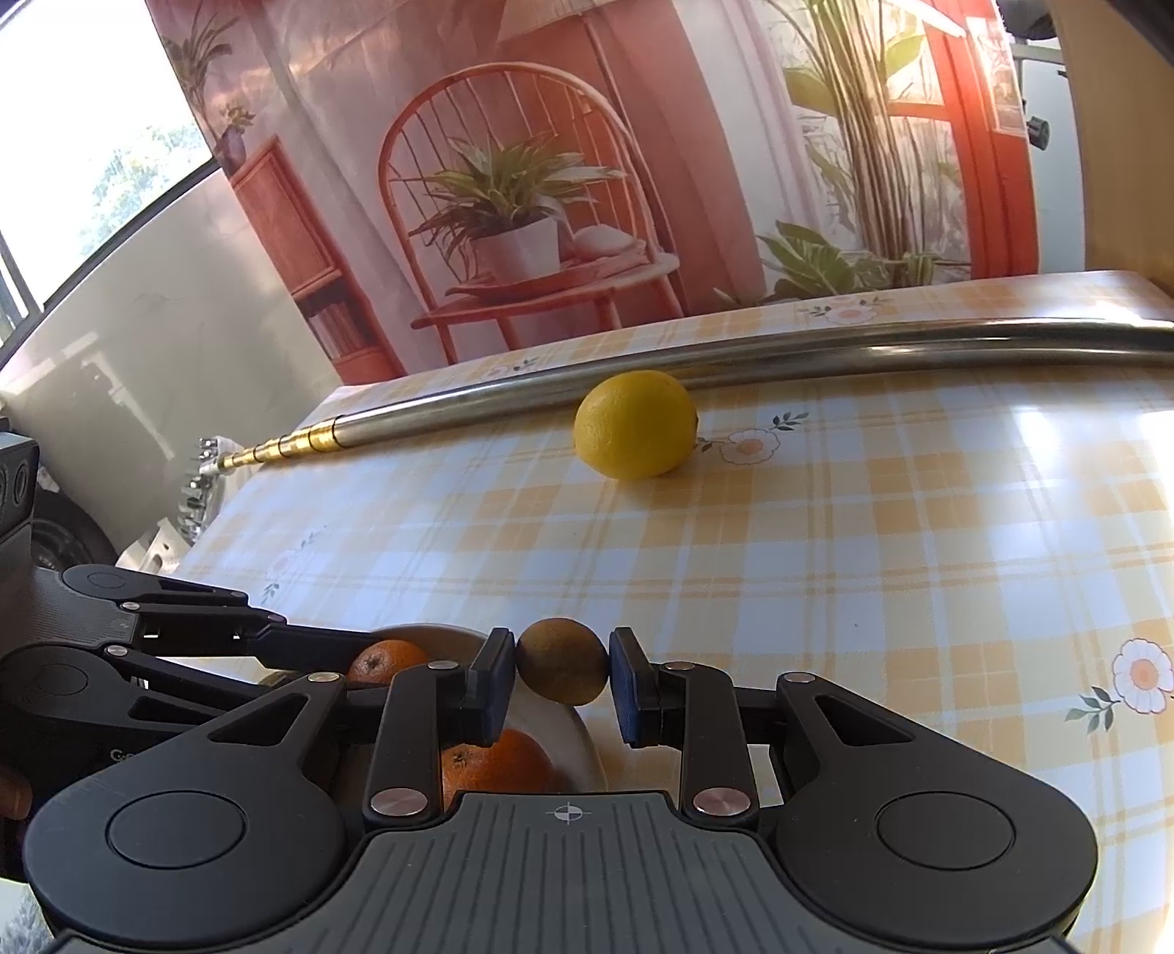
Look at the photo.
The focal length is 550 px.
Suppose a lens blur is added that grows stronger with distance from the camera. Which of the orange at (x=515, y=763) or the yellow lemon would be more blurred?
1: the orange
2: the yellow lemon
2: the yellow lemon
For an observer way out past the yellow lemon and the orange at (x=515, y=763), facing the camera, which would be the background object, the yellow lemon or the orange at (x=515, y=763)?
1: the orange
2: the yellow lemon
1: the orange
